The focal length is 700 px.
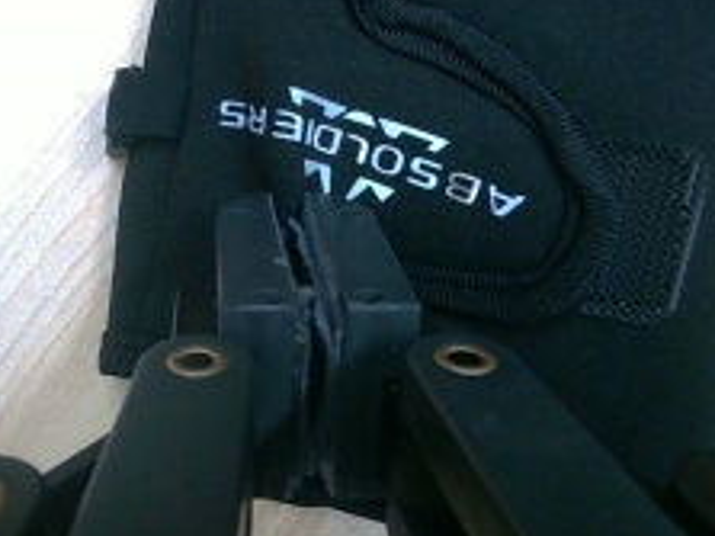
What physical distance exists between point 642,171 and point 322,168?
0.047 metres

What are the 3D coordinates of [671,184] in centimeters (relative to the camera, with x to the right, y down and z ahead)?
(4.4, -1.2, 10.9)

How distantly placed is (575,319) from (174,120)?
0.064 metres

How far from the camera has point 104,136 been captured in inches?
4.27

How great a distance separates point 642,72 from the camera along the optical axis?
0.110m

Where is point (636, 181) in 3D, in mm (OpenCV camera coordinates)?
(39, -13, 108)

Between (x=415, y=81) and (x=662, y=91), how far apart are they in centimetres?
3.8

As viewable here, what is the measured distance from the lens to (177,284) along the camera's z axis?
97 millimetres

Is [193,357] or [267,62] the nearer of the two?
[193,357]

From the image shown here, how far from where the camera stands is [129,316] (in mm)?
102

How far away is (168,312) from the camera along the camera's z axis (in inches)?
3.83

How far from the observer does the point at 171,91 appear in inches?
3.83

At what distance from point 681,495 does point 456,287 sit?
44 millimetres

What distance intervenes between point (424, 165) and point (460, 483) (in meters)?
0.049

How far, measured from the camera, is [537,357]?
10.6 cm

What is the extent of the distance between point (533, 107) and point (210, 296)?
53 mm

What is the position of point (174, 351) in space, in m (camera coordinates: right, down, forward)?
(-0.020, 0.009, 0.074)

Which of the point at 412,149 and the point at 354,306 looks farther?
the point at 412,149

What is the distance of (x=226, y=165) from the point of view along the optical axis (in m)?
0.098

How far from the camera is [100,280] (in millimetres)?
107

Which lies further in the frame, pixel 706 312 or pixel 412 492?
pixel 706 312
